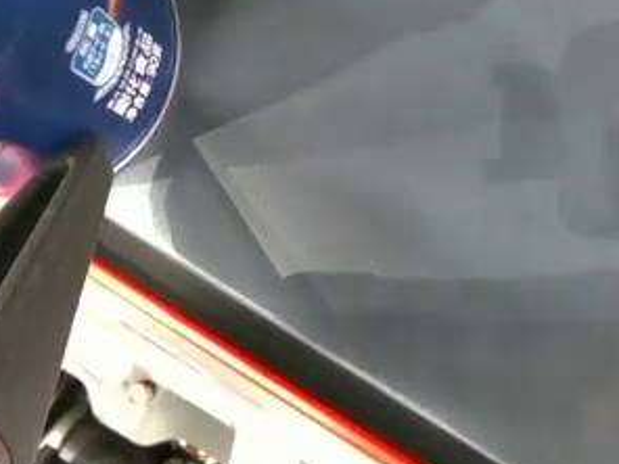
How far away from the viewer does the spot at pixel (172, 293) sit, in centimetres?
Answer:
14.6 centimetres
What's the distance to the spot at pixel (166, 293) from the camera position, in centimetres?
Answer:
14.7 centimetres
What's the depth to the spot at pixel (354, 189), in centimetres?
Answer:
14.0 centimetres
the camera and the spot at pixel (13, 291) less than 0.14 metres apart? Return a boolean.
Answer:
True
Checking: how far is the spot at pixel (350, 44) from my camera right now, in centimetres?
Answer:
14.2 centimetres
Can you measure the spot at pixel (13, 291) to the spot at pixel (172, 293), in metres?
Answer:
0.061 metres
